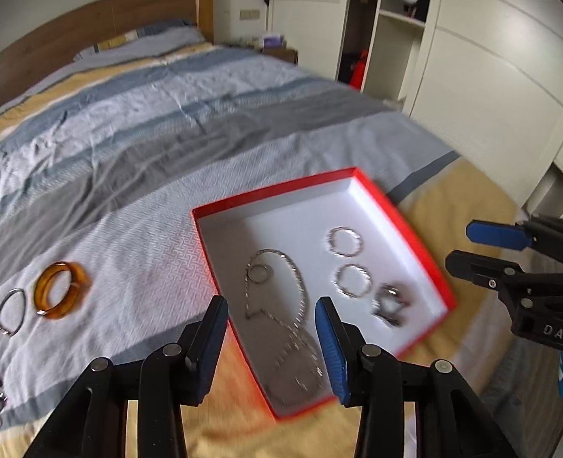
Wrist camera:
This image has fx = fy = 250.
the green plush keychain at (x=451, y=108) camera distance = not in the image
striped bedspread visible = YES
camera-to-surface at (x=319, y=31) distance = 48.0 inches
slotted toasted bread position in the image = not in the image
